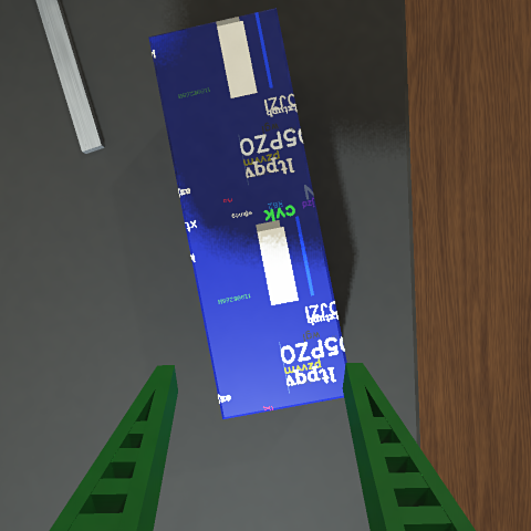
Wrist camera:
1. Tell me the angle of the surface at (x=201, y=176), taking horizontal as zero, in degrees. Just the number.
0
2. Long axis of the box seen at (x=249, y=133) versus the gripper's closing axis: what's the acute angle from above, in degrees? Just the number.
79
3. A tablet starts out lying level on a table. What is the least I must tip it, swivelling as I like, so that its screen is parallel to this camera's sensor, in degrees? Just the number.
4
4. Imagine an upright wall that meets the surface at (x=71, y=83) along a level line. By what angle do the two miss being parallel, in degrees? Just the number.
90
